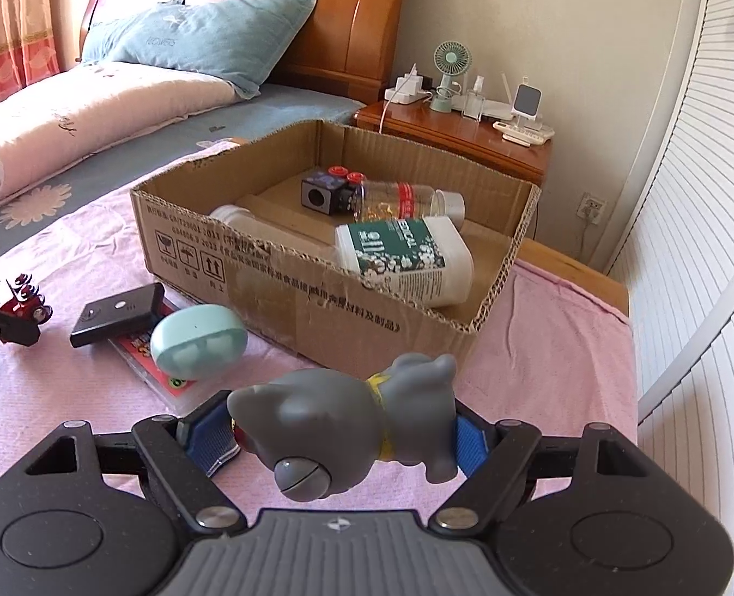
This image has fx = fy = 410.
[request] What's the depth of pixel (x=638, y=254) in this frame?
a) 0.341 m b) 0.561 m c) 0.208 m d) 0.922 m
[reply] d) 0.922 m
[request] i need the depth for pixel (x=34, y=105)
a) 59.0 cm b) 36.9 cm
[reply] a) 59.0 cm
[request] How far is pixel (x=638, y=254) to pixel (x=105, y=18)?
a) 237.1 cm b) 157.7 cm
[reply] a) 237.1 cm
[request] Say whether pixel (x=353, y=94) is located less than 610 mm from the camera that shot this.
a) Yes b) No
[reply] b) No
